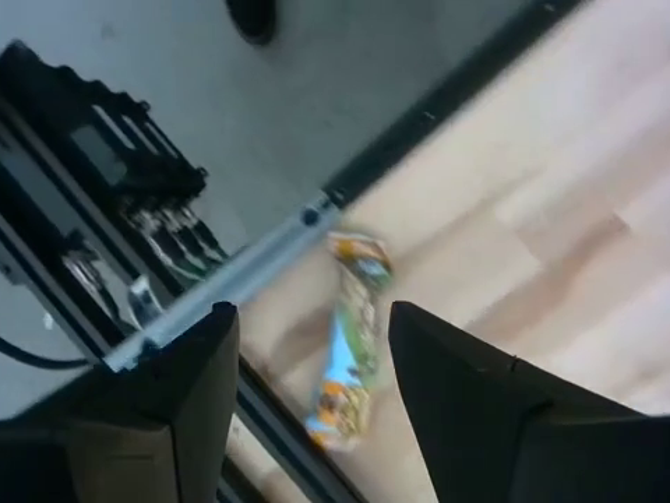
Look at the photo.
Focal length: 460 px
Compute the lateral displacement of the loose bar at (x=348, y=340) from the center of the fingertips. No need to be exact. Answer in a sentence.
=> The arm's lateral step to align the jaws with the loose bar at (x=348, y=340) is 3 centimetres right.
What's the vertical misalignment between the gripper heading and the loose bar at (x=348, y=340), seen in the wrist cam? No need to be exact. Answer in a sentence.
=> In the gripper's frame, the loose bar at (x=348, y=340) sits relative to its pointing line, up or down, at 8 centimetres down.
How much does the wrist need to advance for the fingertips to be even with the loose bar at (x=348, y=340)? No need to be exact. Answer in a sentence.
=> Counting only the direction the gripper points, the loose bar at (x=348, y=340) is ahead of the jaw tips by 13 centimetres.
